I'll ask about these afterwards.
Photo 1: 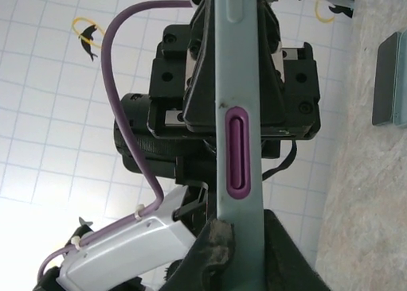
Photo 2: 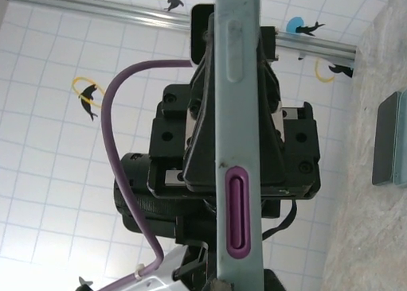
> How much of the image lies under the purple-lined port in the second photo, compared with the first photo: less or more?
Less.
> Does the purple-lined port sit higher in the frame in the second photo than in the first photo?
No.
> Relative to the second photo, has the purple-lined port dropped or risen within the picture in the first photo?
Risen.
